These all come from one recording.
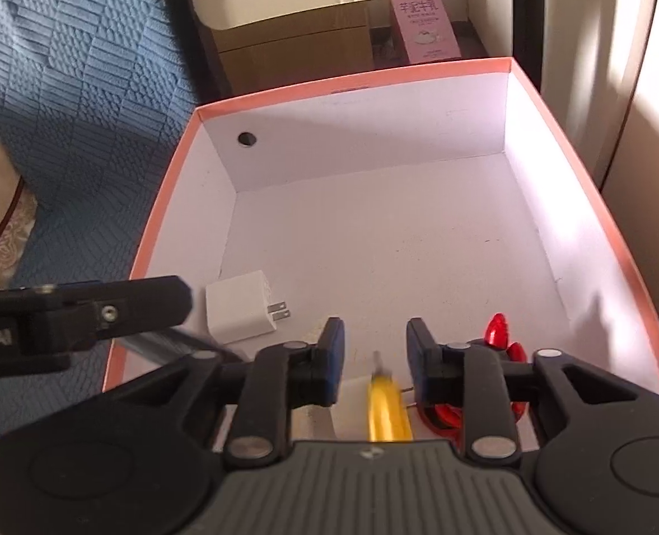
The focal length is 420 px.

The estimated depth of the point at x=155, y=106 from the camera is 15.9 in.
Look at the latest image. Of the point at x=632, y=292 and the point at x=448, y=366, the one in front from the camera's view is the point at x=448, y=366.
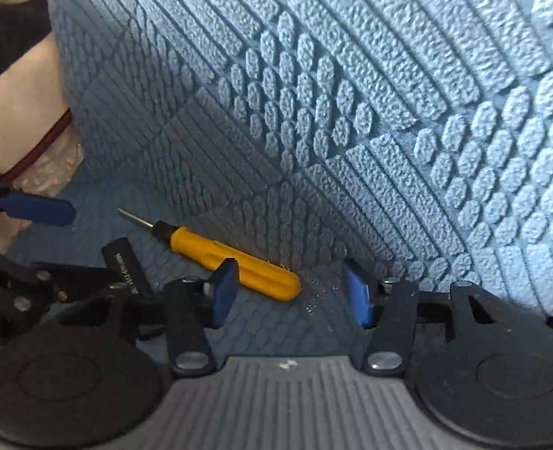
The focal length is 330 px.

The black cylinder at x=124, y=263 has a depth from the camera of 8.6 in.
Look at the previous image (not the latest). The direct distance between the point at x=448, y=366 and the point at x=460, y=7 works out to 58.3 in.
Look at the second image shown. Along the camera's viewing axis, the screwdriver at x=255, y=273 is 8.1 in out.
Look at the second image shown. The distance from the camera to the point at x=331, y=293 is 7.8 in.
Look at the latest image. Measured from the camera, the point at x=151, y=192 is 9.5 in away.
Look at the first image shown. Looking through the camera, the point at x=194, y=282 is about 13.3 in away.
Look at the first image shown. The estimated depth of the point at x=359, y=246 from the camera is 14.8 in.
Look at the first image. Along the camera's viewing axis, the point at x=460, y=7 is 46.4 in out.
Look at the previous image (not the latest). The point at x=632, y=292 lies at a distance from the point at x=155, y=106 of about 18.1 in.
